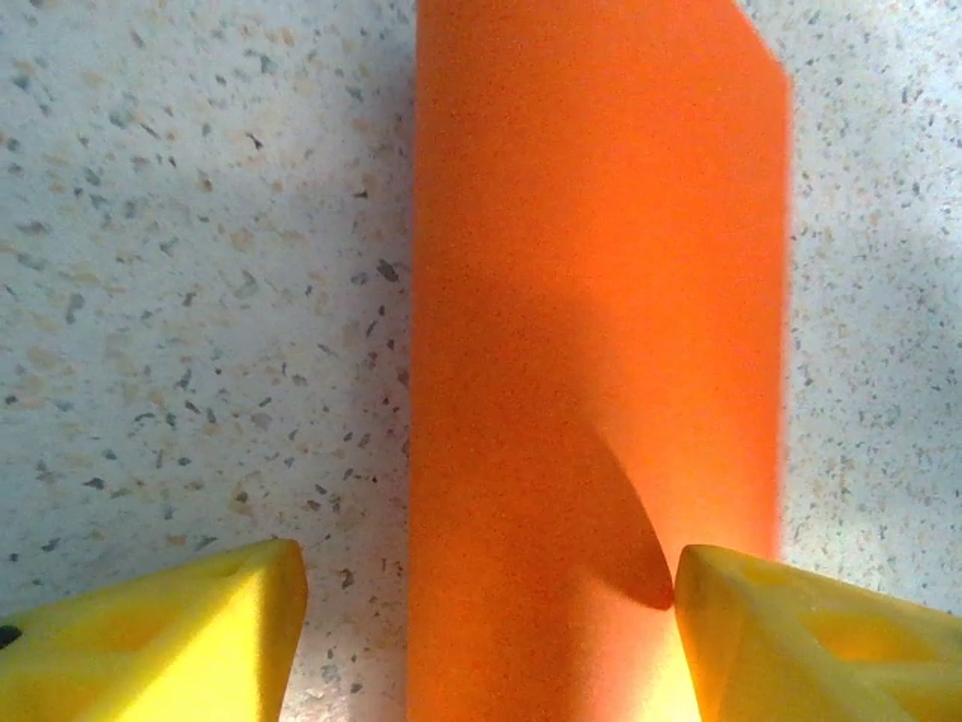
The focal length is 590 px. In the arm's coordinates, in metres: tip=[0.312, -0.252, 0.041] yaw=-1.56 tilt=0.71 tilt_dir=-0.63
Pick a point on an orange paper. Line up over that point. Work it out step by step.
Orange paper: pixel (603, 158)
Where the gripper would land: (488, 575)
Error right in the picture ≈ 0.013 m
Error up in the picture ≈ 0.066 m
Picture right, in the arm's axes = (cos(yaw), sin(yaw)) = (cos(-1.56), sin(-1.56)) = (0.011, -1.000)
Picture up, in the arm's axes = (-sin(yaw), cos(yaw)) = (1.000, 0.011)
Move = error right * picture right + error up * picture up = 0.013 * (0.011, -1.000) + 0.066 * (1.000, 0.011) = (0.066, -0.012) m
Goal = tip + move = (0.312, -0.252) + (0.066, -0.012) = (0.378, -0.264) m
Length of the move = sqrt(0.066^2 + (-0.012)^2) = 0.067 m
Already lined up (within 0.02 m)? 0.067 >= 0.02, so no
